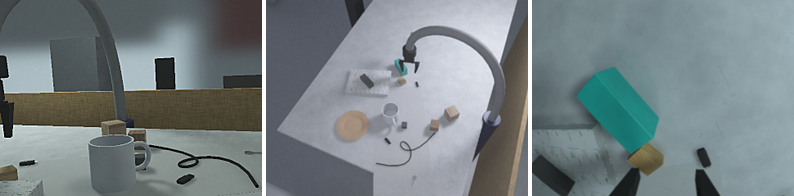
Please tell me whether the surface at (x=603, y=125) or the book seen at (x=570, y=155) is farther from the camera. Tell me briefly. The book seen at (x=570, y=155) lies farther out.
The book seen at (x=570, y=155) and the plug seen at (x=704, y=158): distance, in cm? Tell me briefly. Approximately 21.7 centimetres.
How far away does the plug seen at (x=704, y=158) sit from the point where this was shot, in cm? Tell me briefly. Maybe 22.6 centimetres.
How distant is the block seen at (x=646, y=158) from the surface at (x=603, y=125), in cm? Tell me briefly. Close to 8.4 centimetres.
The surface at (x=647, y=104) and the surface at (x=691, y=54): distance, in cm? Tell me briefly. About 8.6 centimetres, straight-line.
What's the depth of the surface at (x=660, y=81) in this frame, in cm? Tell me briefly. Somewhere near 20.8 centimetres.
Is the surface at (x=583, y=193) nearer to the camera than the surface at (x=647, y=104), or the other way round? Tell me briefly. Should be the surface at (x=647, y=104).
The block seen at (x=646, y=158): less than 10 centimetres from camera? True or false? false
